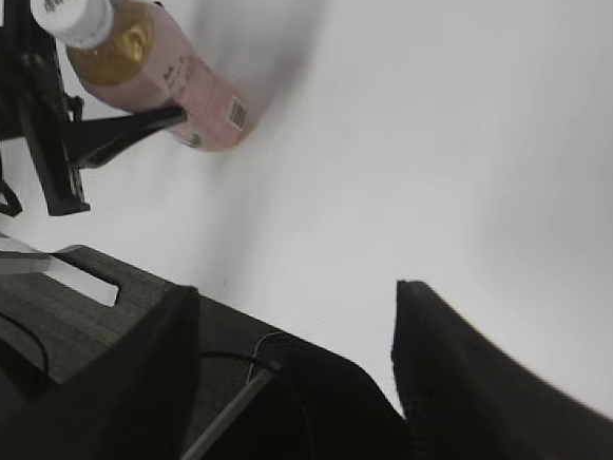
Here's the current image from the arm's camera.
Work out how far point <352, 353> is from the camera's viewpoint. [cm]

around 39.8 centimetres

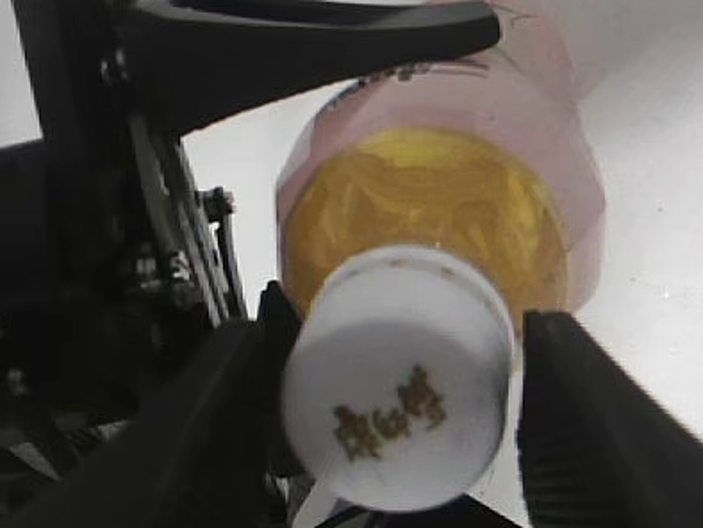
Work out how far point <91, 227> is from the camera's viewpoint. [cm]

around 17.1 centimetres

